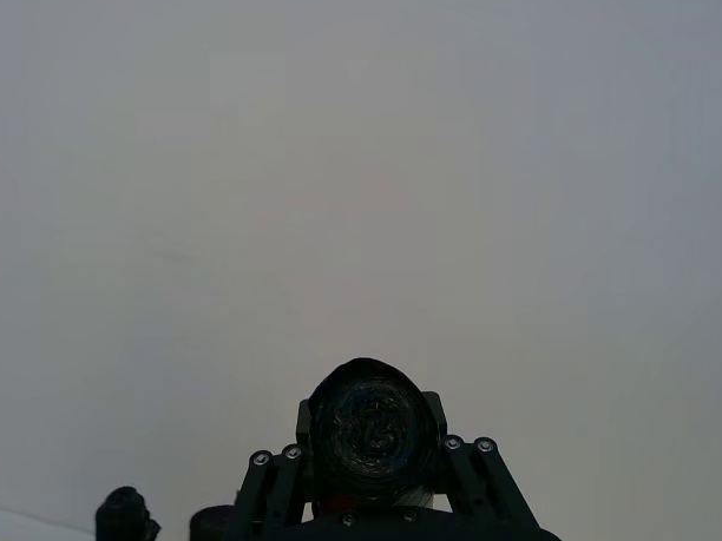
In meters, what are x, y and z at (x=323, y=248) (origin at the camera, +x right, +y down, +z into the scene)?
(-0.036, -0.022, 0.447)

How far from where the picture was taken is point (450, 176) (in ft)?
1.338

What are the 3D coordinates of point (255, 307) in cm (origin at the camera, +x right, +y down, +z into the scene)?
(-10.7, 3.7, 47.3)

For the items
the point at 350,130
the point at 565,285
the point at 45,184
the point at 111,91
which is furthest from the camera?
the point at 45,184

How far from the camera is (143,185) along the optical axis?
0.493 metres

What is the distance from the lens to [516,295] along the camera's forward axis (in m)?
0.404

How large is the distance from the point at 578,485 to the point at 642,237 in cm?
22.1

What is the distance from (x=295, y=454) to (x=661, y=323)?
1.155 ft

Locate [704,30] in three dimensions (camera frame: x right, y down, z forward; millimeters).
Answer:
(256, -179, 344)

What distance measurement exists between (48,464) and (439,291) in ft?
1.730

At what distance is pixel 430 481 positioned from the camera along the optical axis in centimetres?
13.2

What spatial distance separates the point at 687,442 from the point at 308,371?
1.094 feet

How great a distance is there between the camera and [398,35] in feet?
1.332

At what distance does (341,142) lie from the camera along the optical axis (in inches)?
16.96

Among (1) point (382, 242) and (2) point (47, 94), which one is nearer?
(1) point (382, 242)

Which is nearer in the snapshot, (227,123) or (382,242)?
(382,242)

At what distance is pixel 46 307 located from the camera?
21.37 inches

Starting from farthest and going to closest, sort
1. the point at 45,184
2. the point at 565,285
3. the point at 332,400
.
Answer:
1. the point at 45,184
2. the point at 565,285
3. the point at 332,400

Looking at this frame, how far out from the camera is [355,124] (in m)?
0.426

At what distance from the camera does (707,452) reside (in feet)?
1.235

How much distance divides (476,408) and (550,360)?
79mm

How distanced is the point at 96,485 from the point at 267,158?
442 millimetres

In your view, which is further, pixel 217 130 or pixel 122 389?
pixel 122 389
